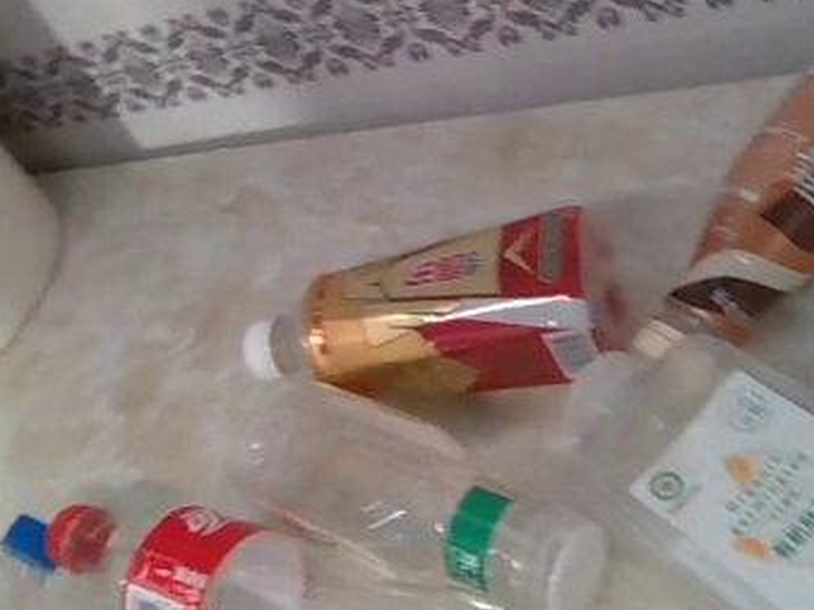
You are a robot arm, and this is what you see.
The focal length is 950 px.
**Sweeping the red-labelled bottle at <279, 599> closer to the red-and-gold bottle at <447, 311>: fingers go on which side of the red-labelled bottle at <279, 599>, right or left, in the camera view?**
left

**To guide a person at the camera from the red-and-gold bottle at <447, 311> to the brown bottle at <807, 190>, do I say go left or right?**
right

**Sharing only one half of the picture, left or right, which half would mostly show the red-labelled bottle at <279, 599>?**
left

